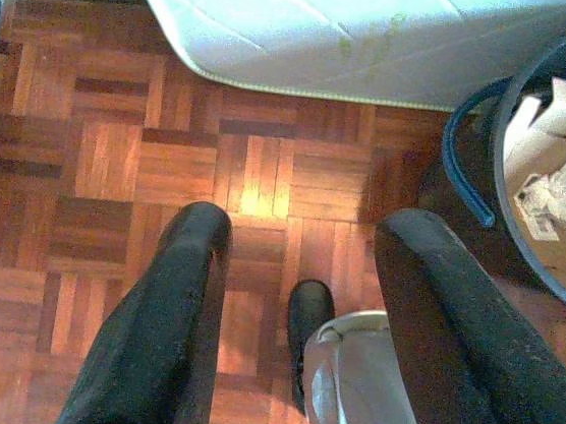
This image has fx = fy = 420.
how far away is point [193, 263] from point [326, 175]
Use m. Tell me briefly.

distance from point [326, 175] to point [193, 263] is roughly 0.613 m

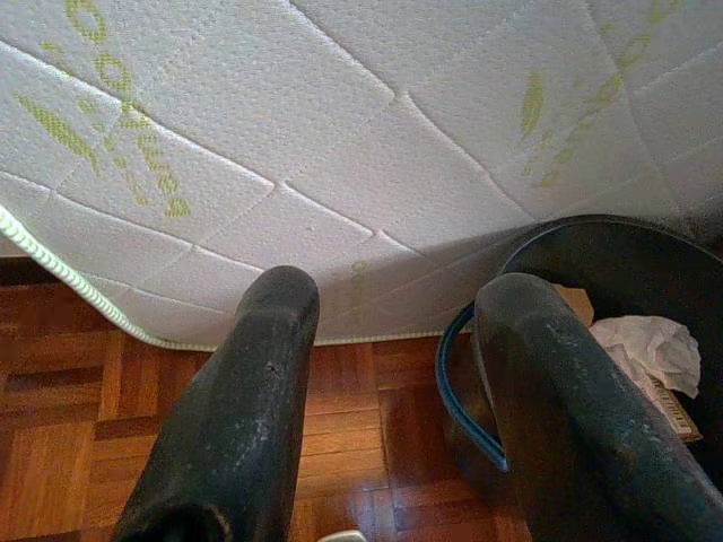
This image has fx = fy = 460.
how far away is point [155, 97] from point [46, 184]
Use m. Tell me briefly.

distance from point [46, 184] to point [155, 97] is roughly 0.112 m

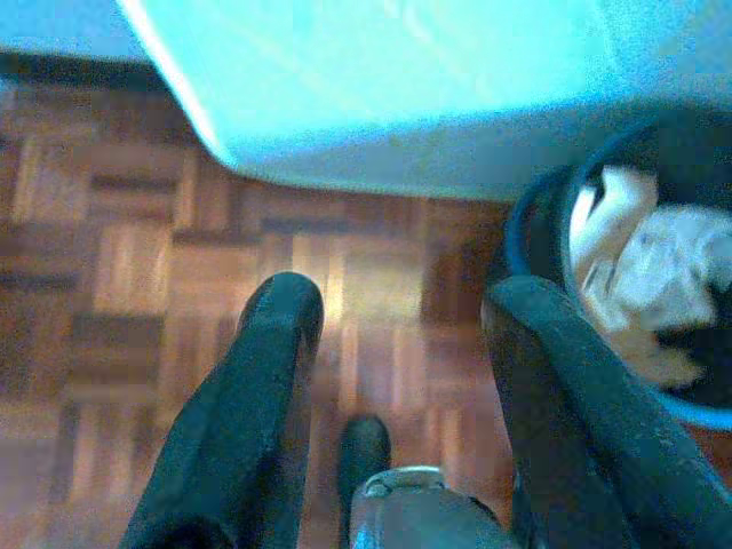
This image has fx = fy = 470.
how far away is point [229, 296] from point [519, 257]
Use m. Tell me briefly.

distance from point [519, 257] to point [229, 296] is roughly 0.411 m

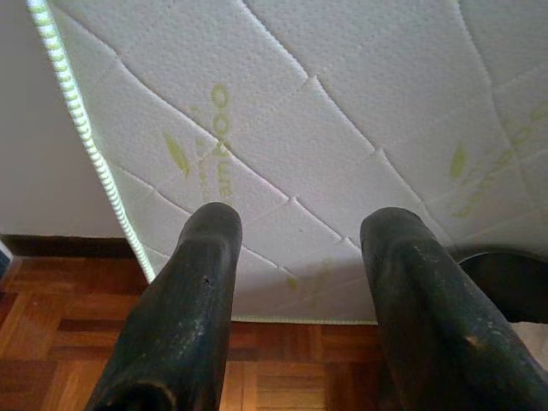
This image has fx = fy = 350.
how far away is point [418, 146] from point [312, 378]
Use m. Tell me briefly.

distance from point [312, 378] to point [418, 146] is roughly 0.507 m

